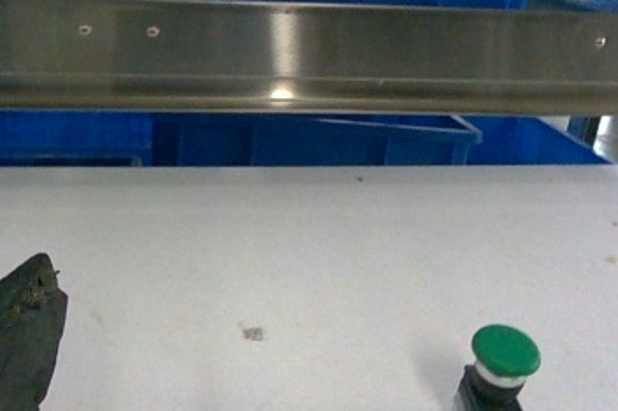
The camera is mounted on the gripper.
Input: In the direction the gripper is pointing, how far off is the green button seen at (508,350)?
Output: 0.193 metres along the approach axis.
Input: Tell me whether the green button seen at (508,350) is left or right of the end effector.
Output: Pretty sure it's right.
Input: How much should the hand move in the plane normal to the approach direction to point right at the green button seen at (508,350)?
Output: It's 0.108 metres right and 0.228 metres down.
